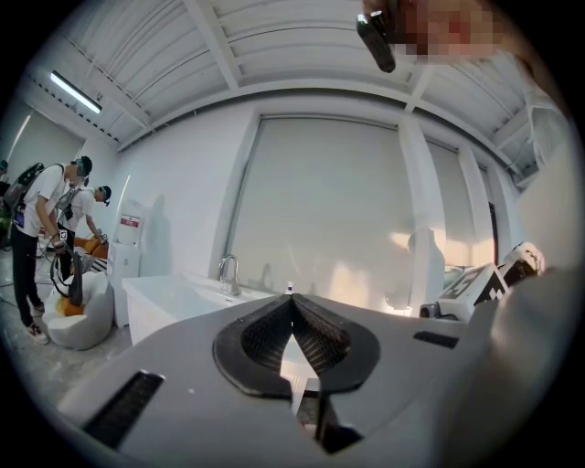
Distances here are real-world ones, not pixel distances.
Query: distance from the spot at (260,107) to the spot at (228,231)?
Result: About 144.9 cm.
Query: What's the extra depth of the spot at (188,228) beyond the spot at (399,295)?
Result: The gap is 15.1 cm.
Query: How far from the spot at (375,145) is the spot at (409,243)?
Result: Looks like 100.3 cm.
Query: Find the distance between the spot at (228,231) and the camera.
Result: It's 112.2 cm away.
